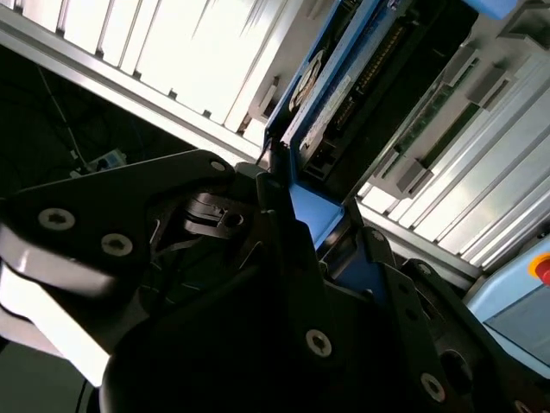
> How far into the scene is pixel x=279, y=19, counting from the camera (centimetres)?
31.4cm.
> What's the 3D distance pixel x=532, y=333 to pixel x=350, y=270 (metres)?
Around 0.486m.
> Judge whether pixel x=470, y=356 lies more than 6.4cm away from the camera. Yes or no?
yes
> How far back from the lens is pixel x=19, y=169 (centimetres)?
About 129.3cm.
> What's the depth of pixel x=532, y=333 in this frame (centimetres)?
Roughly 45.3cm from the viewpoint.
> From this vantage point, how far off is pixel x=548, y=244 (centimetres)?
Depth: 38.3cm.
